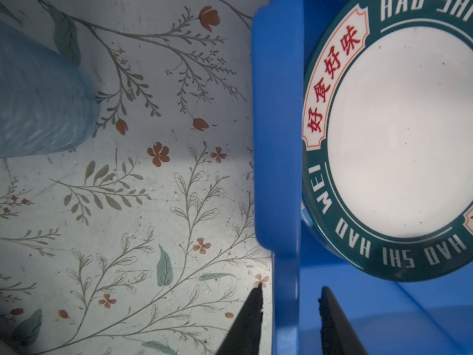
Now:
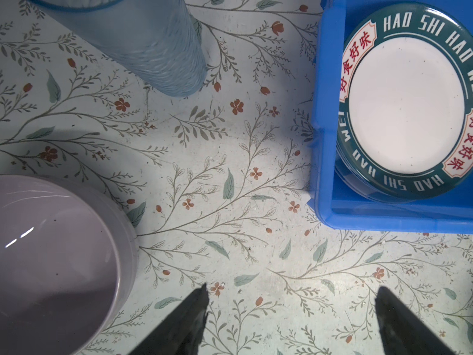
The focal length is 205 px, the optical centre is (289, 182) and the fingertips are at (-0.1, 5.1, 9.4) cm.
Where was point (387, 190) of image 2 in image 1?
[388, 272]
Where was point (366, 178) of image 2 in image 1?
[356, 264]
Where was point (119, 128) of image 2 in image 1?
out of view
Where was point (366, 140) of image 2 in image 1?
[355, 198]
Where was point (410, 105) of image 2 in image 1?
[420, 135]
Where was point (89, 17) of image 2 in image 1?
out of view
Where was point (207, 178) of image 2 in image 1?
[129, 263]
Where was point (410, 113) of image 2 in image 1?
[420, 148]
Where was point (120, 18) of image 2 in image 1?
out of view
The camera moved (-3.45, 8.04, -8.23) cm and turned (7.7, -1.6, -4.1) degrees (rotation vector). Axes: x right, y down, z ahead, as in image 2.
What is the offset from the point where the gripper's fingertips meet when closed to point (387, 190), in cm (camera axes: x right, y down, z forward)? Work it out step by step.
In image 1: (388, 272)
Lens distortion: small
Corrected for the turn = (388, 272) rotated by (-7.7, 1.6, 4.1) degrees = (395, 317)
Shift in y = 317 − 190 = 127 px
Pixels from centre = 317 − 182 = 135 px
Depth = (focal length × move down − pixels from centre × move ahead) / shift = (205 × 8.04 − 135 × (-8.23)) / 127 = (1648.2 − (-1111.05)) / 127 = 2759.25 / 127 = 21.7 cm
Right of the camera = (x − centre x) × depth / focal length = (387 − 289) × 21.7 / 205 = 10.4 cm
Down from the camera = (y − centre y) × depth / focal length = (190 − 182) × 21.7 / 205 = 0.8 cm
Offset = (right, down, depth) − fingertips = (10.4, 0.8, 21.7) − (-0.1, 5.1, 9.4) = (10.5, -4.3, 12.3) cm
Is that point where the fingertips would close? no
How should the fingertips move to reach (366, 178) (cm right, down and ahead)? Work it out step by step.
In image 1: (356, 264)
Lens distortion: small
Corrected for the turn = (356, 264) rotated by (-7.7, 1.6, 4.1) degrees = (360, 304)
Shift in y = 304 − 178 = 126 px
Pixels from centre = 304 − 182 = 122 px
Depth = (focal length × move down − pixels from centre × move ahead) / shift = (205 × 8.04 − 122 × (-8.23)) / 126 = (1648.2 − (-1004.06)) / 126 = 2652.26 / 126 = 21.0 cm
Right of the camera = (x − centre x) × depth / focal length = (366 − 289) × 21.0 / 205 = 7.9 cm
Down from the camera = (y − centre y) × depth / focal length = (178 − 182) × 21.0 / 205 = -0.4 cm
Offset = (right, down, depth) − fingertips = (7.9, -0.4, 21.0) − (-0.1, 5.1, 9.4) = (8.0, -5.5, 11.6) cm
Is that point where the fingertips would close? no
